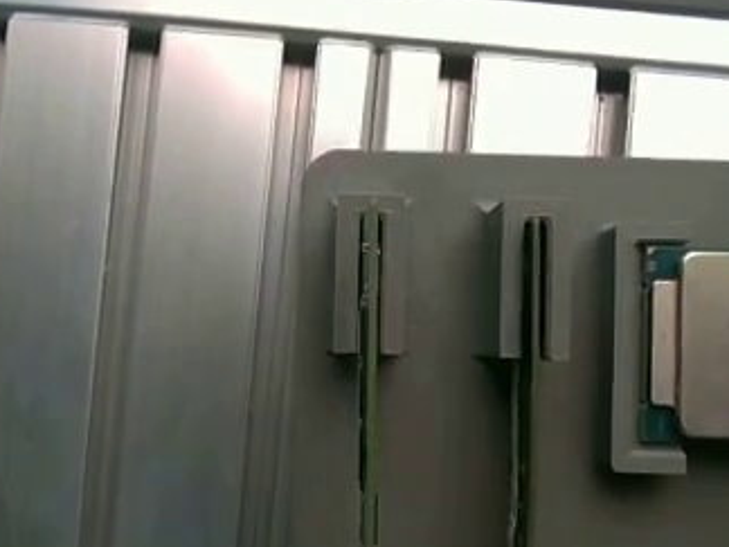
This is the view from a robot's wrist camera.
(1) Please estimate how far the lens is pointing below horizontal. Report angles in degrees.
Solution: 85 deg
